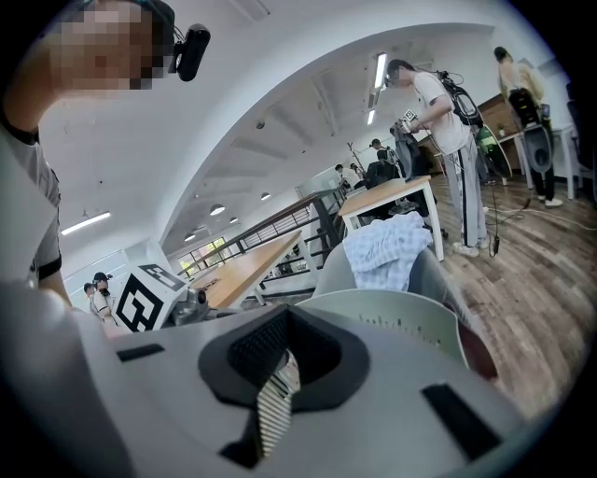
| point (322, 133) depth from viewpoint | 4.56 m |
| camera-to-point (208, 178) distance | 3.89 m |
| point (301, 165) observed depth | 5.51 m |
| depth margin point (234, 133) over point (224, 298) | 0.78 m |
| distant one of point (378, 194), point (359, 127) | point (359, 127) |
| est. distance point (208, 178) to point (301, 165) | 3.62 m |
| Euclidean point (359, 127)–point (322, 133) | 1.43 m |
